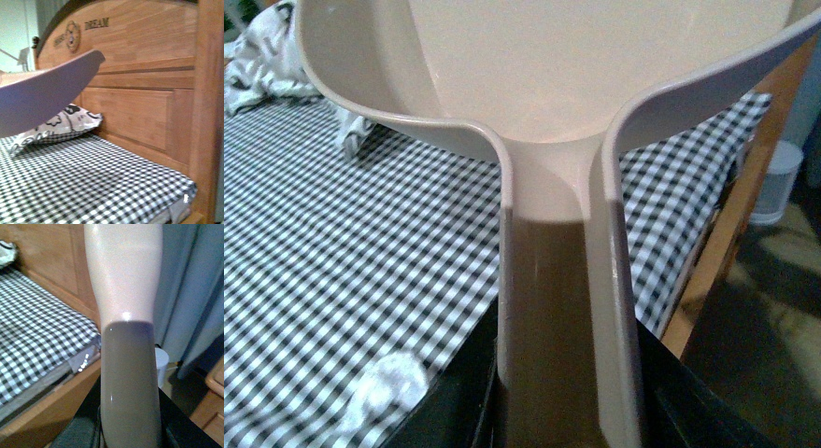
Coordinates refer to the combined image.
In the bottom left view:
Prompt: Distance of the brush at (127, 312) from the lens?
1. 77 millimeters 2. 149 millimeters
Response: 1. 77 millimeters

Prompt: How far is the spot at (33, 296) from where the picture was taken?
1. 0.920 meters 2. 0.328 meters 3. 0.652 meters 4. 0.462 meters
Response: 3. 0.652 meters

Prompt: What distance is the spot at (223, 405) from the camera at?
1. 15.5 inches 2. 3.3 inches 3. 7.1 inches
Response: 1. 15.5 inches

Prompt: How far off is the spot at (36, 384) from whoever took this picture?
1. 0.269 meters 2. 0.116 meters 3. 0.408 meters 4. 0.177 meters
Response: 3. 0.408 meters

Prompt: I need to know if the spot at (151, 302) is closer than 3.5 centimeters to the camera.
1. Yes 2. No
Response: 2. No

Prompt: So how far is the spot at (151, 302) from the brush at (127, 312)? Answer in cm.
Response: 1.4 centimeters.

